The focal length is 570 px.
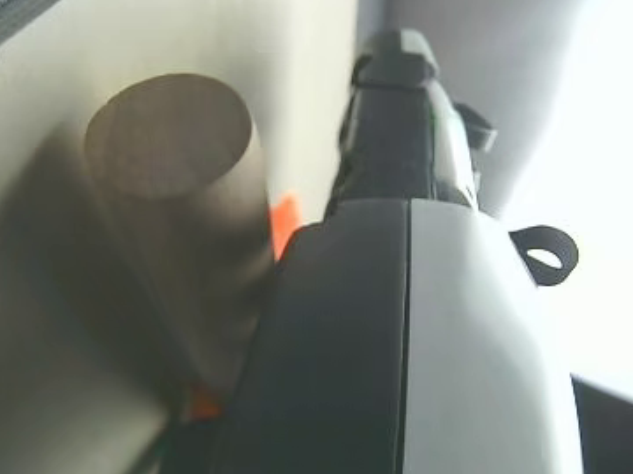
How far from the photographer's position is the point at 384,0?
11.78 inches

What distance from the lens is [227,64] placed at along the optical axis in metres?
0.137

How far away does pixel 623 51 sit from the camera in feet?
0.984

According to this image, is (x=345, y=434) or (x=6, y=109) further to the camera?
(x=6, y=109)

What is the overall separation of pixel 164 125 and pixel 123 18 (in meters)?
0.027

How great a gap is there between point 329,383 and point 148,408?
0.341 feet

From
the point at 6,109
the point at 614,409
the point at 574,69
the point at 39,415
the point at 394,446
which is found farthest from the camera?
the point at 614,409

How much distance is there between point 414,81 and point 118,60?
0.175 feet

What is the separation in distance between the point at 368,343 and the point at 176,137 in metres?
0.041

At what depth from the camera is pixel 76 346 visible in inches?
4.34

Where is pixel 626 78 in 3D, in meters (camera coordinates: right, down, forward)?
(0.168, -0.086, 0.310)

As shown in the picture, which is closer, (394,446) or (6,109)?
(394,446)

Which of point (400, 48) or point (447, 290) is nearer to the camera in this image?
point (447, 290)

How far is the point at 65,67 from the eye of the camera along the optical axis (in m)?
0.087

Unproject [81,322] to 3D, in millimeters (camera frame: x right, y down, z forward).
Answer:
(-46, 17, 109)

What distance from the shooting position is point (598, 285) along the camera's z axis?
0.427 meters

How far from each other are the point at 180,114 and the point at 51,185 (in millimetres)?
26

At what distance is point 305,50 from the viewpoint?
18.6cm

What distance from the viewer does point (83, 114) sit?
0.308 feet

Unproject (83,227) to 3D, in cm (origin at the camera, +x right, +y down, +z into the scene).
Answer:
(-4.2, -0.2, 10.2)

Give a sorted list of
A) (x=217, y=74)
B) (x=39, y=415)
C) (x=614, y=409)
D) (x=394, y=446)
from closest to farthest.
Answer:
(x=394, y=446)
(x=39, y=415)
(x=217, y=74)
(x=614, y=409)

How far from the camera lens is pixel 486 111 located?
0.345 m
